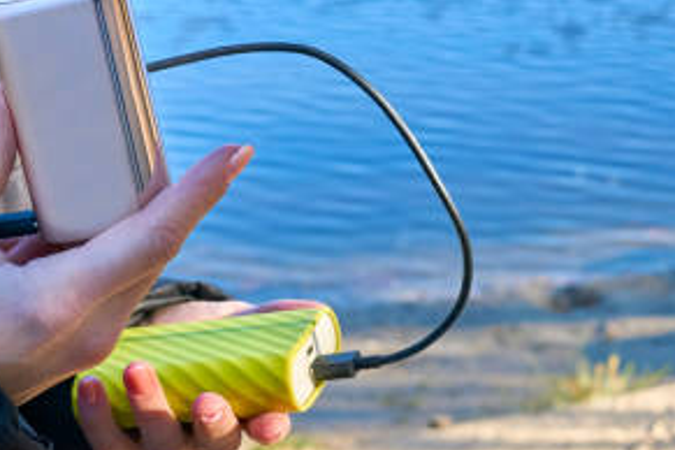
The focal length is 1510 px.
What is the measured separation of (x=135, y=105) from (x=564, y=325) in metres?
4.47

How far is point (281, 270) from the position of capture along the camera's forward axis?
19.7 ft

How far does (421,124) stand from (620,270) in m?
1.55

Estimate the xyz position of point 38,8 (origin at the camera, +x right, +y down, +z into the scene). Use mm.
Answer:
(-183, -133, 921)

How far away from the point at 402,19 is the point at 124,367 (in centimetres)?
730

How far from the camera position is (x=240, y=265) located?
6.07 metres

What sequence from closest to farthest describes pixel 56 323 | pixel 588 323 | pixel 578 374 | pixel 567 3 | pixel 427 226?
1. pixel 56 323
2. pixel 578 374
3. pixel 588 323
4. pixel 427 226
5. pixel 567 3

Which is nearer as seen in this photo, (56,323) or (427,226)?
(56,323)

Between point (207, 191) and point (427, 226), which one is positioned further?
point (427, 226)

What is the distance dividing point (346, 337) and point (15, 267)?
4379 millimetres

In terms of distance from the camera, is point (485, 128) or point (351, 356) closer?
point (351, 356)

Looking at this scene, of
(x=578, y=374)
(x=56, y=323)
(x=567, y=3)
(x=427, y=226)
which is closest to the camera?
(x=56, y=323)

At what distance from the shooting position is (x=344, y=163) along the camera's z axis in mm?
6700

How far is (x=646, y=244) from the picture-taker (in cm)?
595

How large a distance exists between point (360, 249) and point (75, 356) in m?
5.22

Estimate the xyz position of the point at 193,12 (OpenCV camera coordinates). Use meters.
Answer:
(-0.81, -1.20, 8.51)

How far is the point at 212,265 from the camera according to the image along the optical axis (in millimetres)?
6062

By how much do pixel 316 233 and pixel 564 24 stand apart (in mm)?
2540

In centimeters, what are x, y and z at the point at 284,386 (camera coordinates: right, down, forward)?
(-4, 12, 113)

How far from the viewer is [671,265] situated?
5.74 m

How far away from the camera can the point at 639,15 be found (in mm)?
8200

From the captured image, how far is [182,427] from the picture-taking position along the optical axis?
1.16 m

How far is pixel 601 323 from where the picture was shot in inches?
207
